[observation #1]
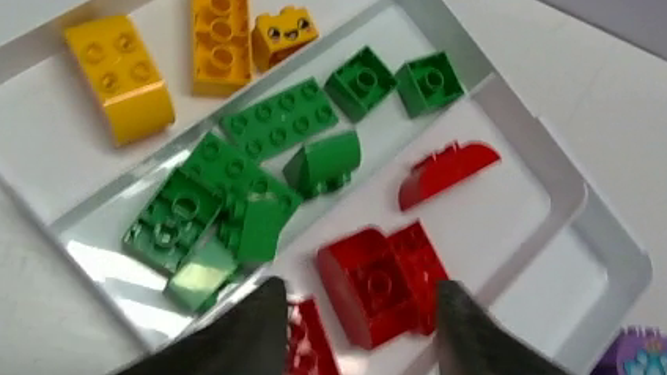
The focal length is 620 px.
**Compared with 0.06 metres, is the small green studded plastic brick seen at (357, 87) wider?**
no

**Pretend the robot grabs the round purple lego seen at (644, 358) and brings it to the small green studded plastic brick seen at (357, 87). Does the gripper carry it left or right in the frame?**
left

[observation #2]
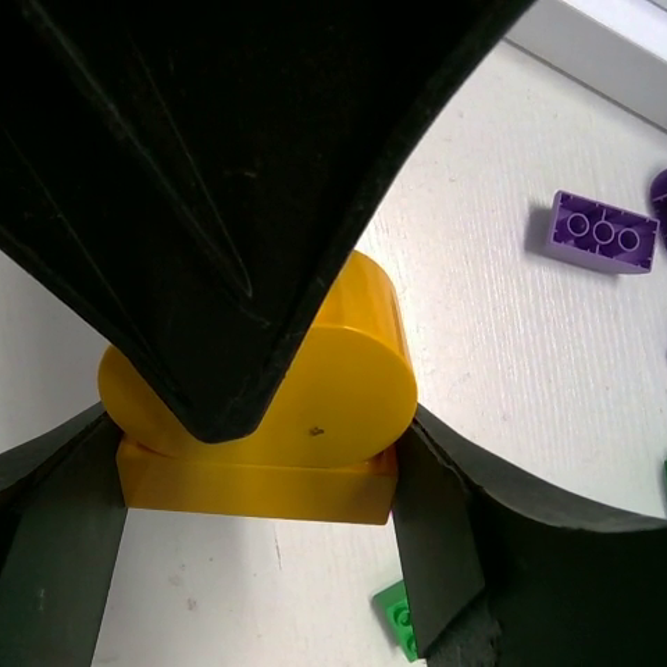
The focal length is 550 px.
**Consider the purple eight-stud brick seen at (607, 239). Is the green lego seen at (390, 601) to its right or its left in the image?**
left

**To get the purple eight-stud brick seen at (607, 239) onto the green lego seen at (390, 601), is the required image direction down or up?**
down

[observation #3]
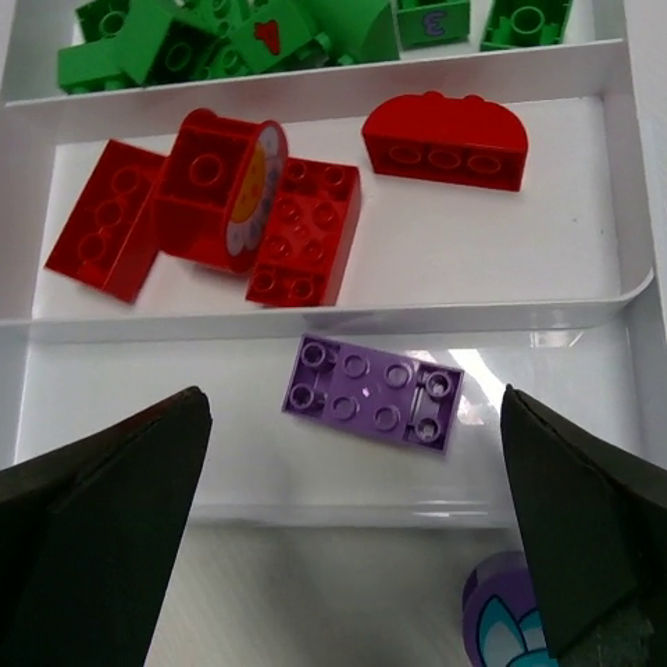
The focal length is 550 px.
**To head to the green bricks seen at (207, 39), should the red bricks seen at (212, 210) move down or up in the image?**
up

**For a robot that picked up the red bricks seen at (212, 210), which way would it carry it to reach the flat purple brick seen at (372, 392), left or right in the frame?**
right

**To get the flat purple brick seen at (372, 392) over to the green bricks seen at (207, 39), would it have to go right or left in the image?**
left

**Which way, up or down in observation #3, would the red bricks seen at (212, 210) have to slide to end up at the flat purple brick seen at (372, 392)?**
down

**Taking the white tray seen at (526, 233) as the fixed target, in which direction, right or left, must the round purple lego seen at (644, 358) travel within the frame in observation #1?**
left

